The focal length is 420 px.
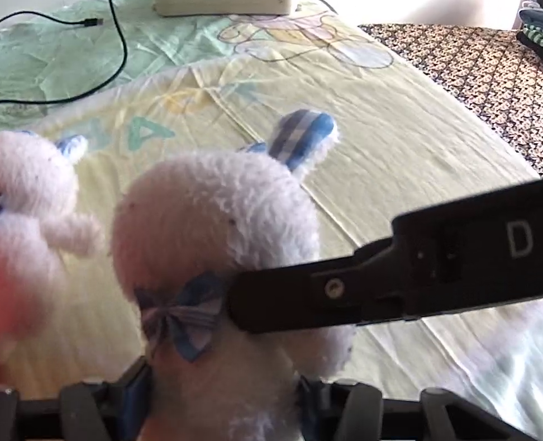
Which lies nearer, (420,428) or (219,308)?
(420,428)

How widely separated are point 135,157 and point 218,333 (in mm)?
191

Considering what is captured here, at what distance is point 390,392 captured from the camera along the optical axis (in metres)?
0.174

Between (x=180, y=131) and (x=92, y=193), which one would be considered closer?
(x=92, y=193)

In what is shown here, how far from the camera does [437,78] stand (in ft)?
2.005

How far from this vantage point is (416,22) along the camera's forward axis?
821 mm

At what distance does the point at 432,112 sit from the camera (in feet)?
1.061

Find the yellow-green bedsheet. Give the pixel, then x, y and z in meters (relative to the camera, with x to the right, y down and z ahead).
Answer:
(408, 125), at (0.108, -0.075, 0.308)

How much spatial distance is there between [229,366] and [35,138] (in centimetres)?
16.3

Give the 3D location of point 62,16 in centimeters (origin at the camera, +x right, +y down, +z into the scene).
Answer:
(-26.4, -27.8, 44.9)

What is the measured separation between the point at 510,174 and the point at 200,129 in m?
0.237

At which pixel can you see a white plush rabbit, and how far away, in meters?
(212, 225), 0.106 meters

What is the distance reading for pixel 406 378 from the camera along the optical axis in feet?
0.585

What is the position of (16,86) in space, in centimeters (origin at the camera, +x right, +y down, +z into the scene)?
(-24.5, -13.9, 33.8)

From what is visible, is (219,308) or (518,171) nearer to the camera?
(219,308)

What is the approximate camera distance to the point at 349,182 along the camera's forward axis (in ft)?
0.854

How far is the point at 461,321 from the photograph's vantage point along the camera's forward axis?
19.9 cm

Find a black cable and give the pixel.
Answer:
[34, 102]

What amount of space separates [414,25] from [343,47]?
1.619 feet

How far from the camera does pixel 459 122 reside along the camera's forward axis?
1.047ft
